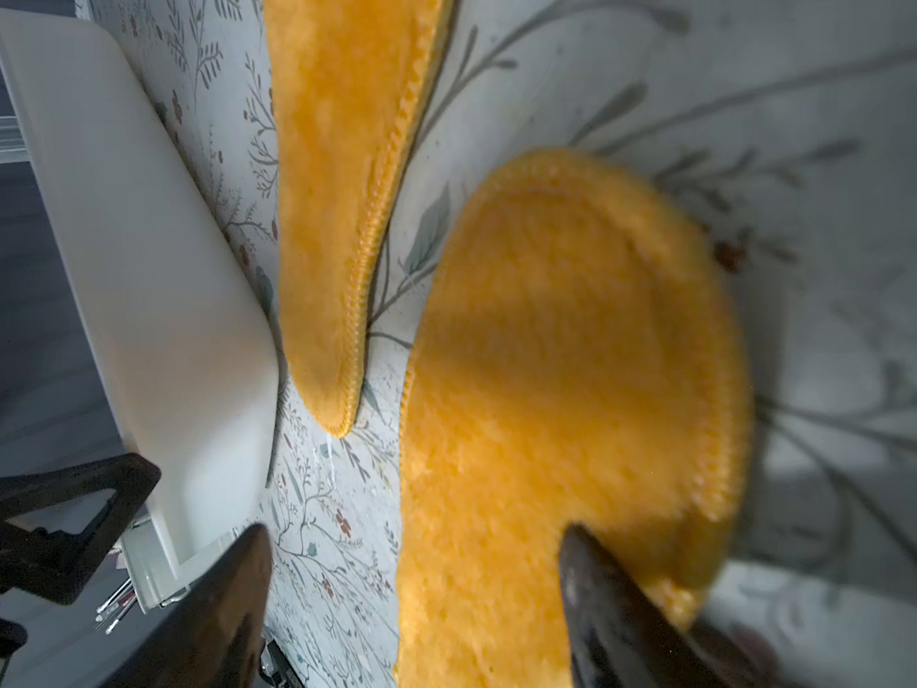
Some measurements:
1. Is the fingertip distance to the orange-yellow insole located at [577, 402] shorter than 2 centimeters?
no
